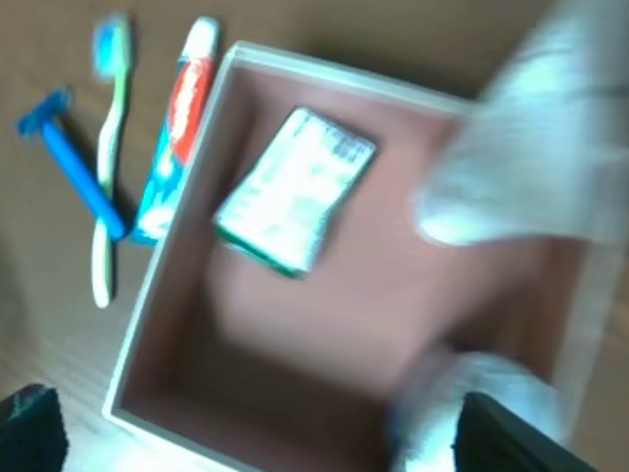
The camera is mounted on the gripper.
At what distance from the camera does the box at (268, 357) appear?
approx. 35 centimetres
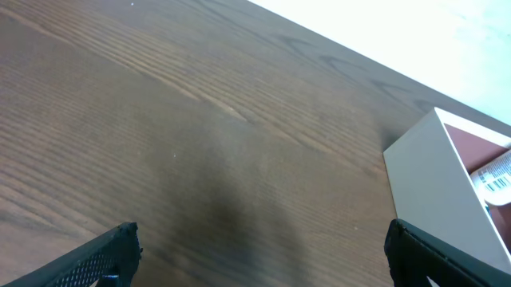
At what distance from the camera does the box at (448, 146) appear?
approx. 26 centimetres
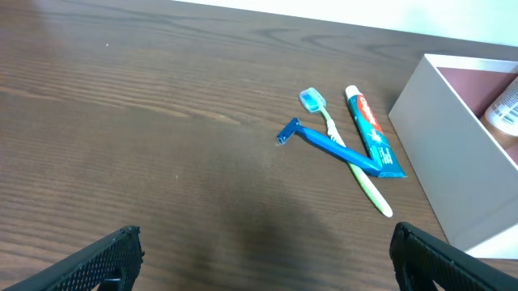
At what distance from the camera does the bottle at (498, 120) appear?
approx. 31 centimetres
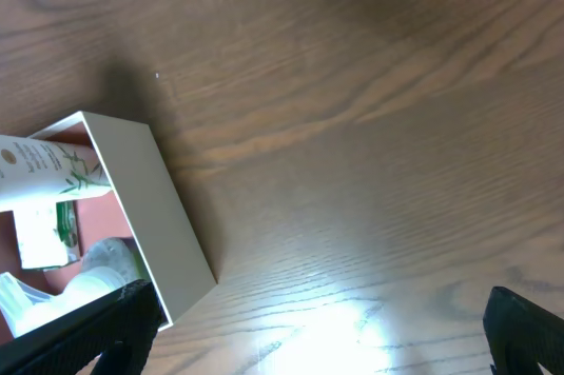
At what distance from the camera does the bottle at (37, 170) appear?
approx. 25 centimetres
